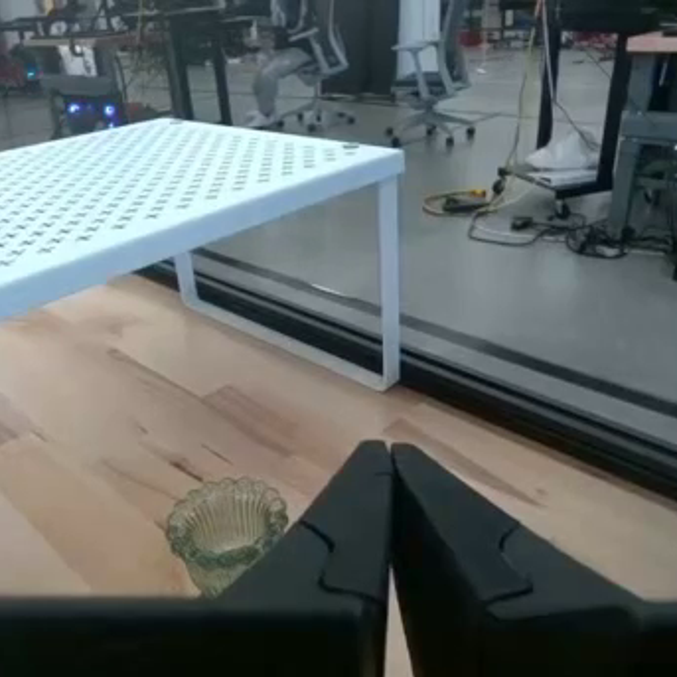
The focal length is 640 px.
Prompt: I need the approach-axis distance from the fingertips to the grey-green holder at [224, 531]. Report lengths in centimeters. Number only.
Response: 8.5

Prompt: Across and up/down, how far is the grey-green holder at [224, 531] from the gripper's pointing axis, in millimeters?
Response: left 46 and down 75

